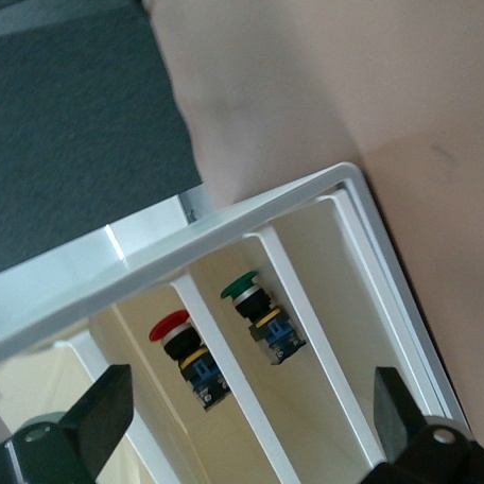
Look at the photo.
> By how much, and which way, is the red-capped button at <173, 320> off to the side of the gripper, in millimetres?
72 mm left
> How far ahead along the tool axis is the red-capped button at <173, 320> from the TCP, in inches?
6 in
